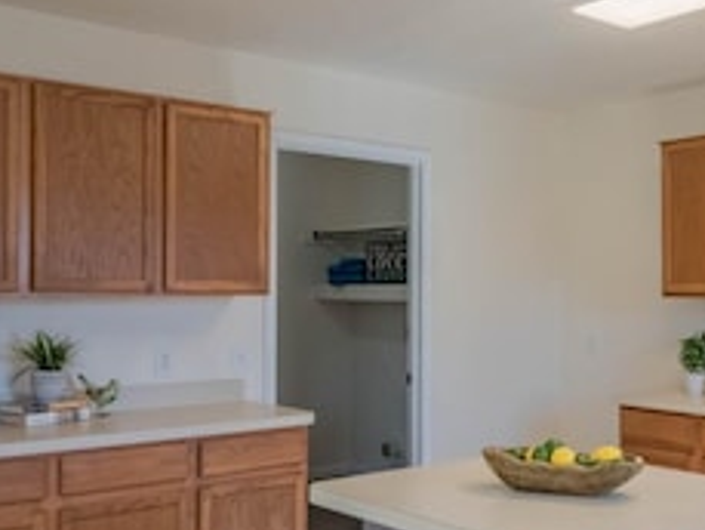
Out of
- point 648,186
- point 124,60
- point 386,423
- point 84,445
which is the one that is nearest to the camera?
point 84,445

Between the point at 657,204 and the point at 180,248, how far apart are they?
8.32 ft

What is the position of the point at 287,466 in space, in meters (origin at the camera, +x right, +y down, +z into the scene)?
(-0.23, 0.80, 3.76)

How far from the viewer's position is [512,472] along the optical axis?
2152mm

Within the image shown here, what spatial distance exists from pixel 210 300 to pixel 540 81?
6.40 ft

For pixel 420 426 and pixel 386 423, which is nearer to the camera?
pixel 420 426

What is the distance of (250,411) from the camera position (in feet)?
12.9

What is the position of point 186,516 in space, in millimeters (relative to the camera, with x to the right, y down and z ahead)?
(-576, 918, 3538)

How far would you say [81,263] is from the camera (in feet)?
11.9

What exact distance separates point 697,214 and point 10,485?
10.1 ft

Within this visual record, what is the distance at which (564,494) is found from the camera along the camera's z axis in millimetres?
2109

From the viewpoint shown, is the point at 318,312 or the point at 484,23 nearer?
the point at 484,23

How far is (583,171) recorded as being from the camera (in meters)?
5.35

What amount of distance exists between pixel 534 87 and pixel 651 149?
73 cm

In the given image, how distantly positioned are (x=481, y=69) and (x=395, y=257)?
6.24ft

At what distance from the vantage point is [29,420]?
3.59 metres

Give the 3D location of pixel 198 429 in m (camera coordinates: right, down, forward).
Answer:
(-0.53, 0.61, 3.56)

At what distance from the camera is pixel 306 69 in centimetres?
455

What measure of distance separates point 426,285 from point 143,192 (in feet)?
5.50

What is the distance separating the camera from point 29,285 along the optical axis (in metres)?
3.53

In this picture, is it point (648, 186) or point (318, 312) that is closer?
point (648, 186)

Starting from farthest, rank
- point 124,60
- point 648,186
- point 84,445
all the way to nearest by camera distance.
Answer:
point 648,186 → point 124,60 → point 84,445

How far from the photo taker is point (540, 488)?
2.13 metres
